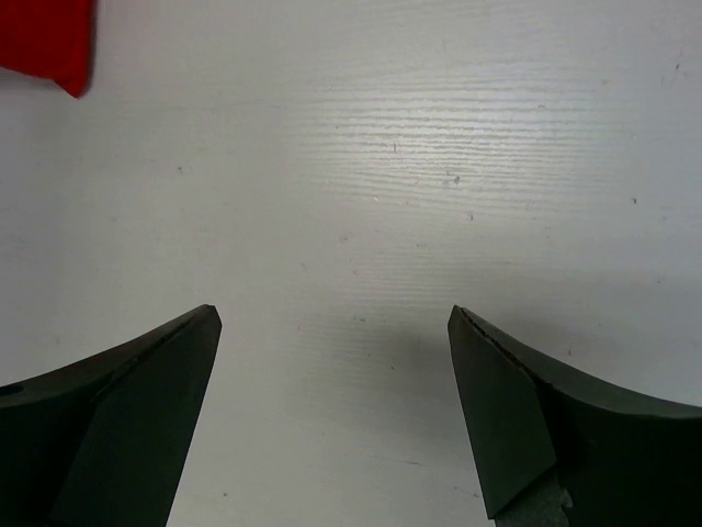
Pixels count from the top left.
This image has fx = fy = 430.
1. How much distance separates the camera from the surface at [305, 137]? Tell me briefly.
Roughly 26.7 centimetres from the viewpoint.
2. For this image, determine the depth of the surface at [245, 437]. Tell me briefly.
31.0 centimetres from the camera.
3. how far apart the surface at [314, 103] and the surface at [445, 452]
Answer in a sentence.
They're about 23.1 centimetres apart.
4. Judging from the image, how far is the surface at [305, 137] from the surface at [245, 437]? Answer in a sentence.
The distance is about 21.3 centimetres.
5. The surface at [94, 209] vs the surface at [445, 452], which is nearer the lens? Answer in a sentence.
The surface at [445, 452] is closer to the camera.
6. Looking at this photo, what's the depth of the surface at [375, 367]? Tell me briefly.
About 27.3 centimetres.
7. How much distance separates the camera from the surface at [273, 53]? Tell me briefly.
26.7 centimetres from the camera.
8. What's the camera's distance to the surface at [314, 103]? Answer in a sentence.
I'd estimate 26.3 centimetres.
